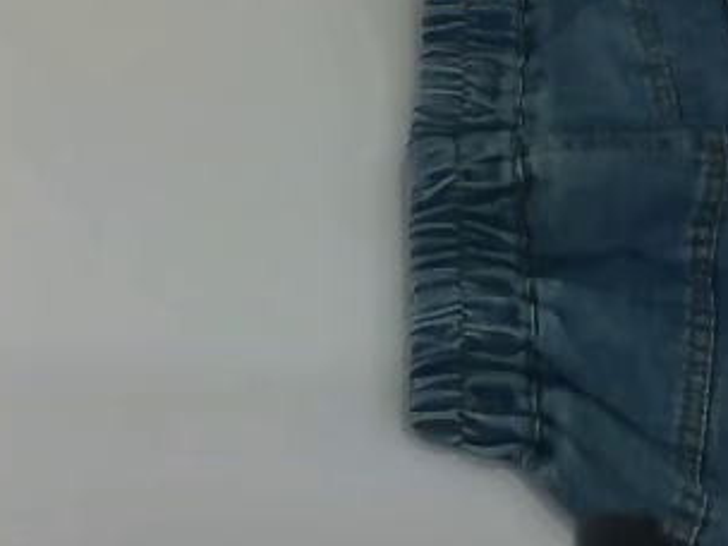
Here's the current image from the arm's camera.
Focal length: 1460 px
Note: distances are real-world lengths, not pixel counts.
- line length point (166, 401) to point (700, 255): 19.5cm.
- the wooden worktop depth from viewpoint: Wooden worktop not found.
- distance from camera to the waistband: 51.9cm.
